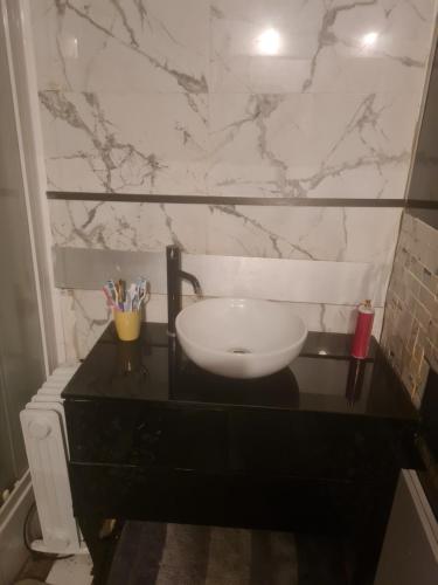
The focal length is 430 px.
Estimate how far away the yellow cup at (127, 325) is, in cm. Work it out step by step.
Edges: (127, 310), (127, 341)
Actual span ≈ 10.0 cm
Span in pixels = 341 - 310 = 31 px
Depth = focal length × actual span / span in pixels = 430 × 10.0 / 31 = 138.7 cm
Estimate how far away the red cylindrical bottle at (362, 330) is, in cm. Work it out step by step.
Edges: (367, 300), (358, 359)
Actual span ≈ 18.2 cm
Span in pixels = √((367 - 358)² + (359 - 300)²) = 60 px
Depth = focal length × actual span / span in pixels = 430 × 18.2 / 60 = 130.4 cm
